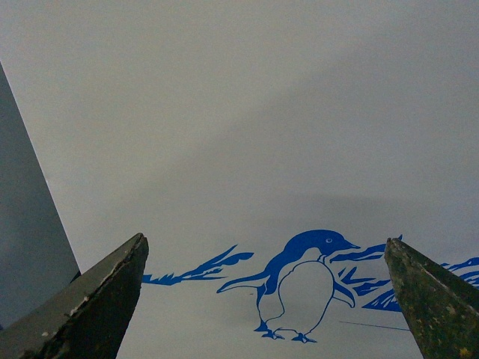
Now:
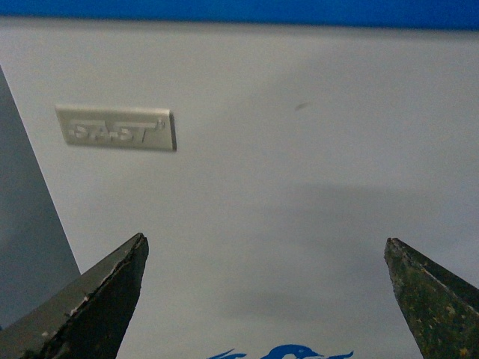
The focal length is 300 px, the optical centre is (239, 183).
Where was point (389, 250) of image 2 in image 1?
on the gripper
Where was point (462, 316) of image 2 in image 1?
on the gripper
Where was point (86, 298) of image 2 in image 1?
on the gripper
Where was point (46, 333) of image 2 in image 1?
on the gripper
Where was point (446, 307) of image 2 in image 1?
on the gripper
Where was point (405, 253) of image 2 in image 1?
on the gripper
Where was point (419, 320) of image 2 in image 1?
on the gripper
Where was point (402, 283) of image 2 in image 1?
on the gripper
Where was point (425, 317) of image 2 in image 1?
on the gripper
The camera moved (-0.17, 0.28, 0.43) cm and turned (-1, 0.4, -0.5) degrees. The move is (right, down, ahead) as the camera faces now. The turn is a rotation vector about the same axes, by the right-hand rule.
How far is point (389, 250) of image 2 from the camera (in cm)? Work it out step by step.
In image 1: it moves with the camera, so can't triangulate
Depth ≈ 10.0 cm
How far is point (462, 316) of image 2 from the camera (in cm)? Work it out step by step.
In image 1: it moves with the camera, so can't triangulate
Depth ≈ 7.0 cm
